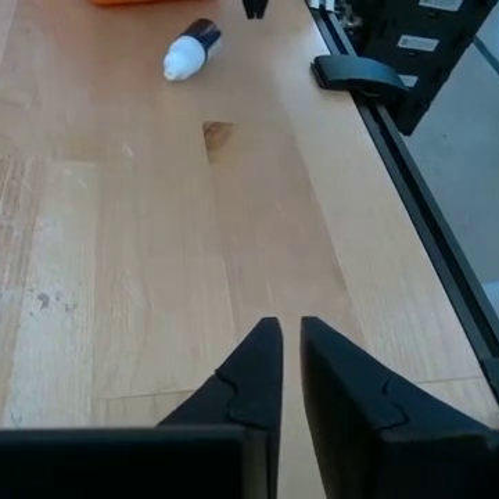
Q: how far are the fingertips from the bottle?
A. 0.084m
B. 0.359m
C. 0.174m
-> C
